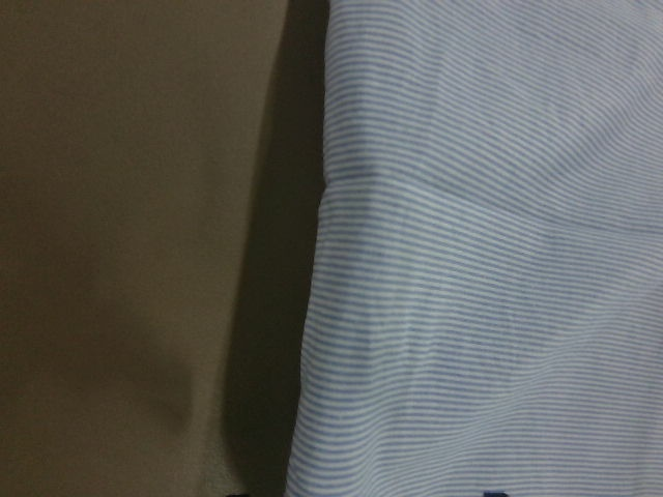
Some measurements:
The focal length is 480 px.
Between the point at [382, 444] and the point at [38, 294], which is further from where the shot was taken?
the point at [382, 444]
How far back from the lens is the point at [13, 124]?
14.1 cm
What's nearer the camera in this picture, the point at [482, 254] or the point at [58, 327]?
the point at [58, 327]
For this image, determine the depth of the point at [226, 215].
16.8 cm
Estimate how far from the lens the point at [194, 56] is.
16.1 cm
